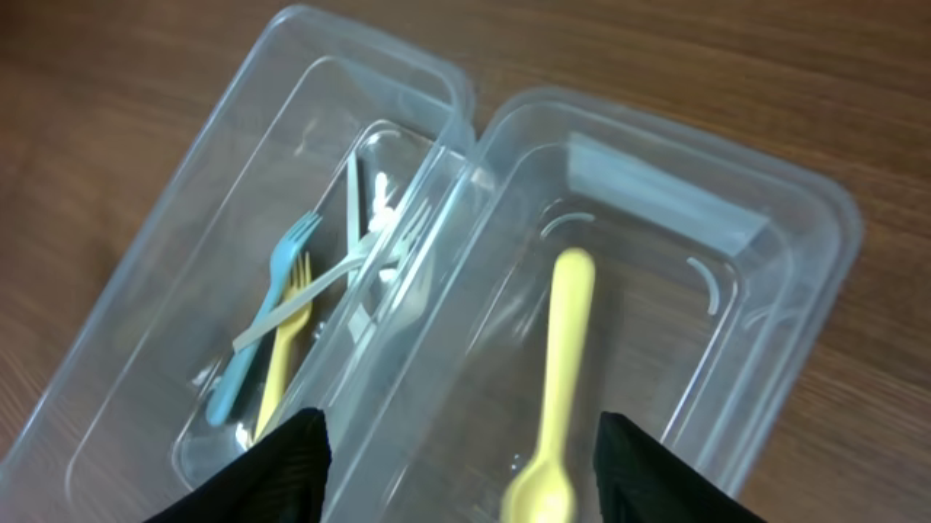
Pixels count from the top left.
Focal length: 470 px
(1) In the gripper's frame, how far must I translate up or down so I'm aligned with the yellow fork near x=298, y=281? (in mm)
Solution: 73 mm down
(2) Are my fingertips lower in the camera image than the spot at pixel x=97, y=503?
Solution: no
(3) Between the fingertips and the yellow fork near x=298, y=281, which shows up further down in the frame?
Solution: the fingertips
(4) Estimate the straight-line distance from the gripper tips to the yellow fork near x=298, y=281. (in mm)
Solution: 246 mm
